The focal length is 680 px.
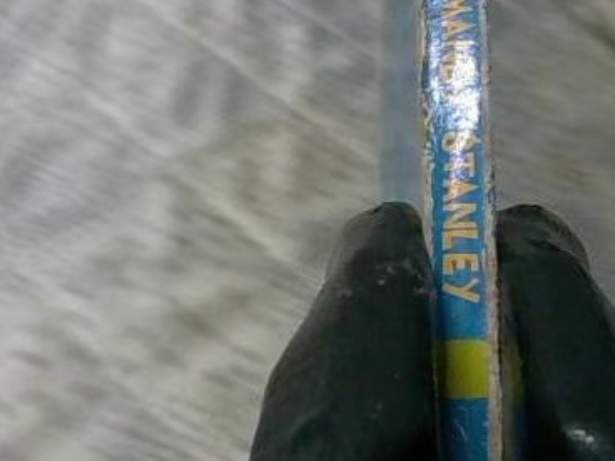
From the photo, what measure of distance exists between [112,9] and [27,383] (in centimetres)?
29.4

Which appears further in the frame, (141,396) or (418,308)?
(141,396)

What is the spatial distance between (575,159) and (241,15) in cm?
26.3

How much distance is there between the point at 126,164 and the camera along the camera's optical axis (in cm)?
38.0

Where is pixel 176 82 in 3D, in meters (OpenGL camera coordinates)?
(-0.082, 0.093, -0.439)

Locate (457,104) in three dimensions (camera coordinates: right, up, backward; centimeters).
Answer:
(1.8, 1.5, -8.1)

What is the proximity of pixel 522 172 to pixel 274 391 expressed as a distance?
0.388 metres

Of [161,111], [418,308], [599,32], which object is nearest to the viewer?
[418,308]

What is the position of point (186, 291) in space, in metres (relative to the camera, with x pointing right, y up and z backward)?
(-0.055, -0.028, -0.327)

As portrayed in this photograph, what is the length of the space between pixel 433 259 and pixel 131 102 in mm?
372

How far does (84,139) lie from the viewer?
0.390 meters

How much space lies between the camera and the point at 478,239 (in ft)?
0.241

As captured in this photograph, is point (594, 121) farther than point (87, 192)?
Yes

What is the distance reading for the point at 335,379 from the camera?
61 mm

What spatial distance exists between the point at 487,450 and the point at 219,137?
35.5cm

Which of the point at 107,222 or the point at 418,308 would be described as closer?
the point at 418,308

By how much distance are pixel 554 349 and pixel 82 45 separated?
1.460 ft

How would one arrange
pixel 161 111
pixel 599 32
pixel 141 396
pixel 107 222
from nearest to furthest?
pixel 141 396 → pixel 107 222 → pixel 161 111 → pixel 599 32

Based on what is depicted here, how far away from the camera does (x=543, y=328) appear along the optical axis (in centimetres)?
6.3

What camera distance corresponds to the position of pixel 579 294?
0.066m

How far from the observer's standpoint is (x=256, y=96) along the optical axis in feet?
1.443

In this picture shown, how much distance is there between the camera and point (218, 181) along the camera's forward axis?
381 millimetres

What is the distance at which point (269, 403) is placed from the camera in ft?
0.222
